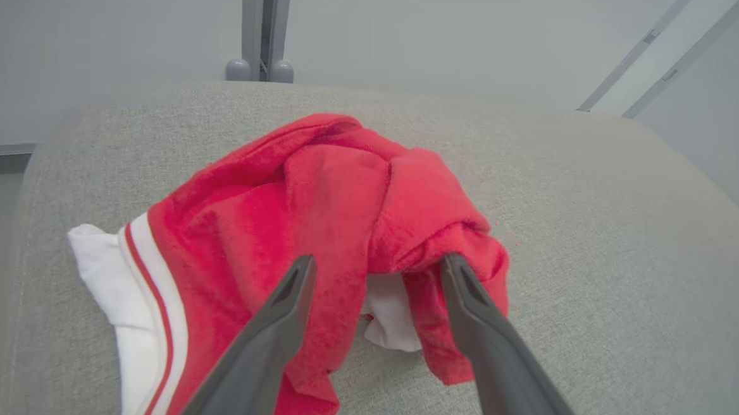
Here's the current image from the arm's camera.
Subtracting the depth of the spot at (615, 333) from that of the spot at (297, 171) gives -6.8 centimeters.
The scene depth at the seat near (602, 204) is 33.2 centimeters.
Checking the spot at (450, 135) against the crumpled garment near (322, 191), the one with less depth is the crumpled garment near (322, 191).
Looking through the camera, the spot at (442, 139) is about 31.2 centimeters away.
